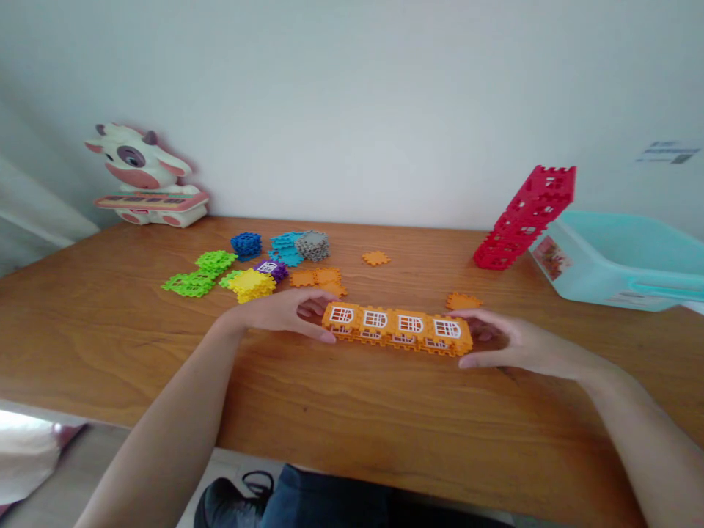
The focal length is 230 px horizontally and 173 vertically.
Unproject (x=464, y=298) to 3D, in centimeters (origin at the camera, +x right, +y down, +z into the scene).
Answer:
(19.8, 8.0, 43.1)

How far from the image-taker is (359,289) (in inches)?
17.42

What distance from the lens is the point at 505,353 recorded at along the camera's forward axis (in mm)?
280

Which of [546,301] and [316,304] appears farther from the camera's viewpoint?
[546,301]

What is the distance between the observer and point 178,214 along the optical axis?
0.566 metres

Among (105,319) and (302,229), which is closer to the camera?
(105,319)

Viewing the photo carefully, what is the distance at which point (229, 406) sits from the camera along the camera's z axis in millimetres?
270

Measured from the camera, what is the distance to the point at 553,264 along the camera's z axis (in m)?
0.466

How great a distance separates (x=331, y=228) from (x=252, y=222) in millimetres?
249

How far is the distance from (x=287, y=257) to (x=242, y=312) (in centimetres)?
25.8

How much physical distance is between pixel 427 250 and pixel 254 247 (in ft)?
1.322

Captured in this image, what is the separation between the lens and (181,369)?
235mm

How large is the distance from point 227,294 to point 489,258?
1.732 ft

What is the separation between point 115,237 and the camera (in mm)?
577

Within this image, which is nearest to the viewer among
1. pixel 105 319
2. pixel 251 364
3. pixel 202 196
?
pixel 251 364

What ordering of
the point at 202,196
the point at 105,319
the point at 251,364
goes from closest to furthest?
the point at 251,364 → the point at 105,319 → the point at 202,196

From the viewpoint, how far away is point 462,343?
309 mm

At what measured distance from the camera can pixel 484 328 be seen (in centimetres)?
36.8

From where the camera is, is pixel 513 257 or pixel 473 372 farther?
pixel 513 257

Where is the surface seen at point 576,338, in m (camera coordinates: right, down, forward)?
(0.329, 0.144, 0.373)

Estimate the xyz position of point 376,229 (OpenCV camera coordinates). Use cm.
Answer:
(6.7, -13.2, 64.6)

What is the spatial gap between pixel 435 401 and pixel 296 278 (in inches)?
12.72

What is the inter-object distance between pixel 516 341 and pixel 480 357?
0.047m
